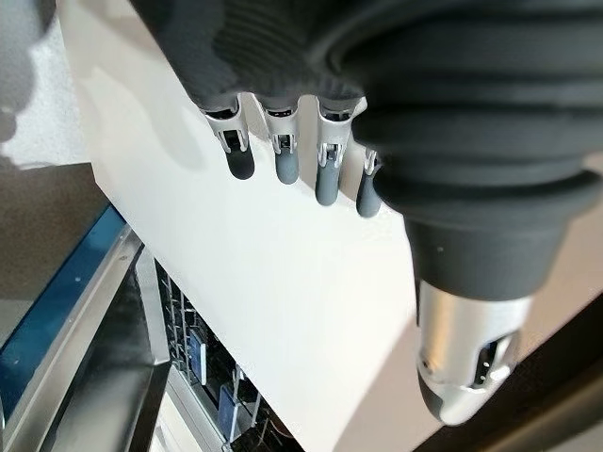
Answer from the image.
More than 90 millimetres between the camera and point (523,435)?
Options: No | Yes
Yes
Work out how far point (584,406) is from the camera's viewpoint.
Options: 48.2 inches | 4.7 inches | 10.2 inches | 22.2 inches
4.7 inches
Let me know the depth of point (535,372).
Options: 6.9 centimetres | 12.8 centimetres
12.8 centimetres
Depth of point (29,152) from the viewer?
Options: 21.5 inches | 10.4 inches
21.5 inches
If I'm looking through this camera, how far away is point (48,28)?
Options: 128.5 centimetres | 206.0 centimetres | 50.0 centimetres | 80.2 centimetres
50.0 centimetres
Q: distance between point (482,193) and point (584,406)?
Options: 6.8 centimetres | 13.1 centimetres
13.1 centimetres
